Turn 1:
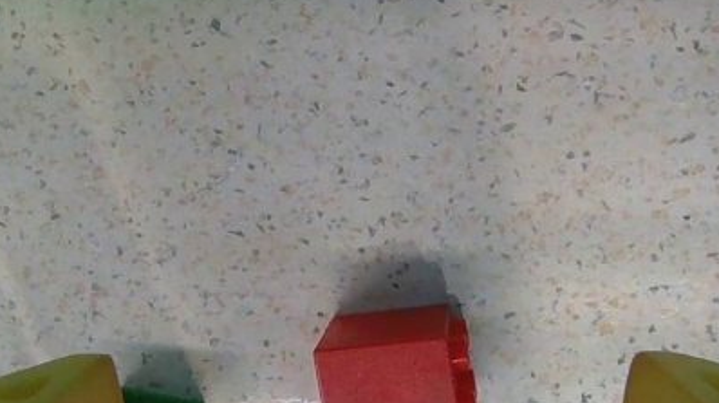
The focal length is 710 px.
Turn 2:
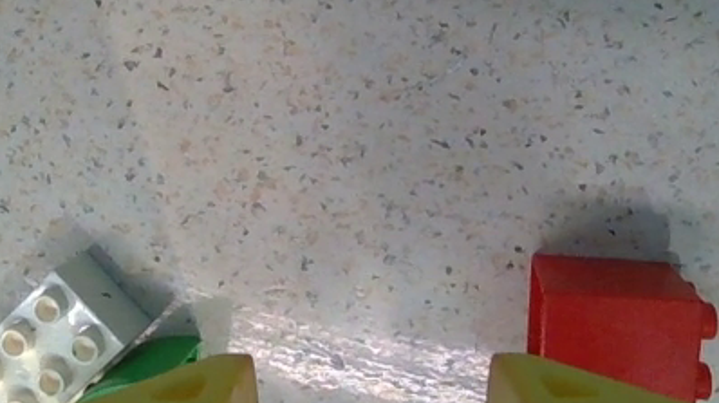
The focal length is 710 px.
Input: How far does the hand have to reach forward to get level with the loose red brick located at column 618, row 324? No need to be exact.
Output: about 7 cm
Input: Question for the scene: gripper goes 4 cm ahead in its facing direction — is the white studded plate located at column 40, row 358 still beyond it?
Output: yes
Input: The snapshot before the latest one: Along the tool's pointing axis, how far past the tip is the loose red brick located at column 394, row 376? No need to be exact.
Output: about 8 cm
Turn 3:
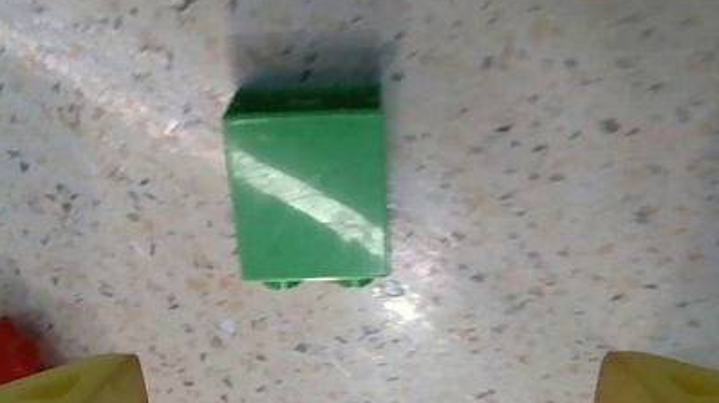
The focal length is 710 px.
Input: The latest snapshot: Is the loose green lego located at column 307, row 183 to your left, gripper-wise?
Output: yes
